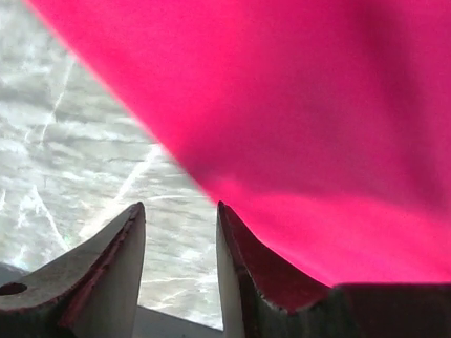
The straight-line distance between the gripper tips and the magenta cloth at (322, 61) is seventy-four millimetres.
